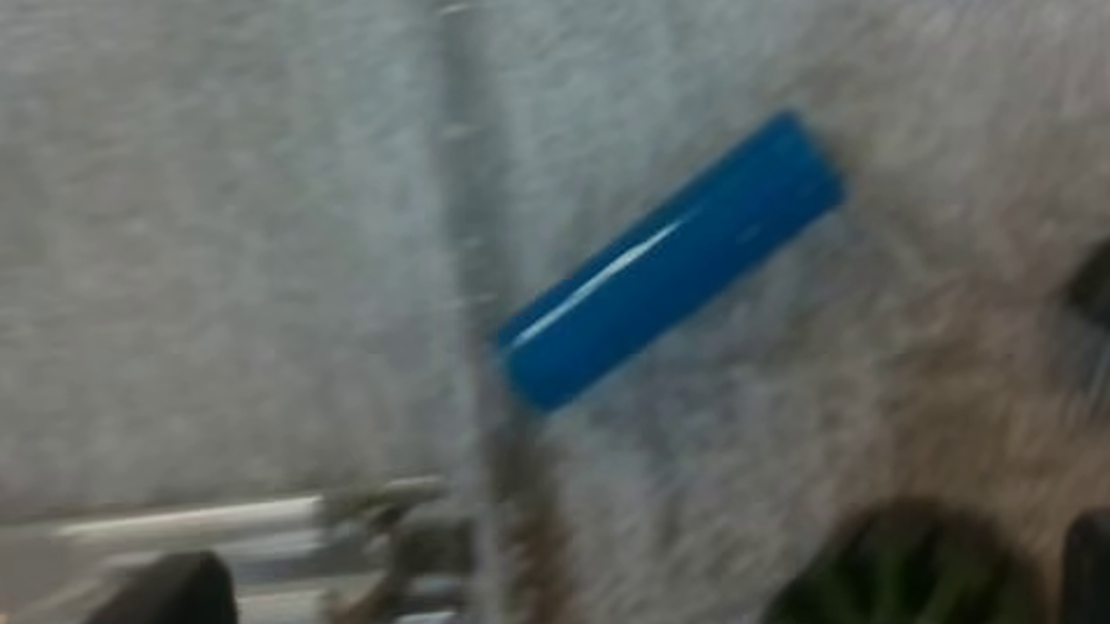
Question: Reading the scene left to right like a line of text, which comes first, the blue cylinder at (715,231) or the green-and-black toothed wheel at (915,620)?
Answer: the blue cylinder

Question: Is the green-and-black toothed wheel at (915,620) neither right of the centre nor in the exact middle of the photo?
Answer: no

